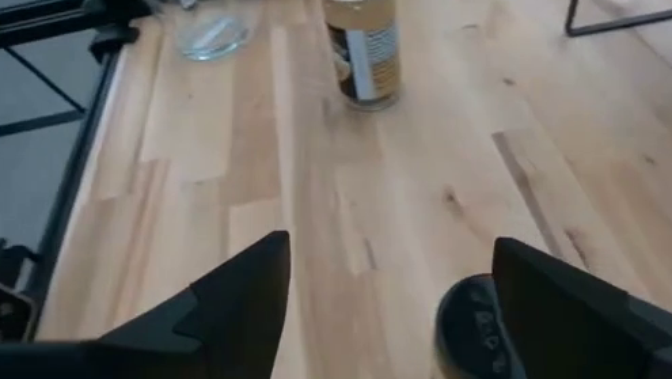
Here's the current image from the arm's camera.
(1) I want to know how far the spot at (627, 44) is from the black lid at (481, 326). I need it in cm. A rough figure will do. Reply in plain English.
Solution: About 38 centimetres apart.
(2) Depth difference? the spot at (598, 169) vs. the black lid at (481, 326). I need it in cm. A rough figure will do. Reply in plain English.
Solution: Roughly 16 centimetres farther from the camera.
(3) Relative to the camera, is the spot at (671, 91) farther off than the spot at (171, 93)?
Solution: no
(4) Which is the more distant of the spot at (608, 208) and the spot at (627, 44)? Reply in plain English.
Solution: The spot at (627, 44).
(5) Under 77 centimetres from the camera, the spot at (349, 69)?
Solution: yes
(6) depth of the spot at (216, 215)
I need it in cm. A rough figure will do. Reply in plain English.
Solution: Roughly 36 centimetres.
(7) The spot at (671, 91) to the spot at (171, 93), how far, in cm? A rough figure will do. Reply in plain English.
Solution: My estimate is 47 centimetres.
